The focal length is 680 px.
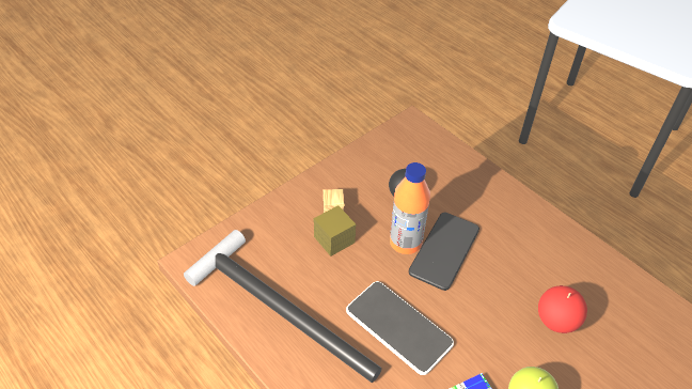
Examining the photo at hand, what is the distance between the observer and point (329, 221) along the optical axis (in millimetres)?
1099

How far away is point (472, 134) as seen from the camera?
225.4 centimetres

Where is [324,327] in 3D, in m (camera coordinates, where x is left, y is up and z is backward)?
(0.032, -0.194, -1.001)

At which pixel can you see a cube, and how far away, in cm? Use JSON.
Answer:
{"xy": [334, 230], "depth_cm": 108.8}

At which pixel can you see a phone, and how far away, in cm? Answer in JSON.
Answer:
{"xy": [443, 251], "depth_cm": 111.6}

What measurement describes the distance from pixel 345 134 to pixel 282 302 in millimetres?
1271

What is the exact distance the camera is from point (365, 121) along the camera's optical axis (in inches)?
89.90

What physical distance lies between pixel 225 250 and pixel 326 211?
0.182 meters

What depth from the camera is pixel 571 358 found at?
100.2cm

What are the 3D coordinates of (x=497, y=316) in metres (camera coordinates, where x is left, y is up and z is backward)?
(-0.232, -0.187, -1.046)

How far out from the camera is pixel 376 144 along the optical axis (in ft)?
4.229

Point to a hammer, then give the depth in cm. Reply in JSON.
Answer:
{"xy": [278, 304], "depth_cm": 102.5}

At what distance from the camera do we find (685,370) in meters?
0.993

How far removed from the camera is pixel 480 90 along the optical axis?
2.404 m

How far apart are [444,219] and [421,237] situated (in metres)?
0.078

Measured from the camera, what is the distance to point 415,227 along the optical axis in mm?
1069
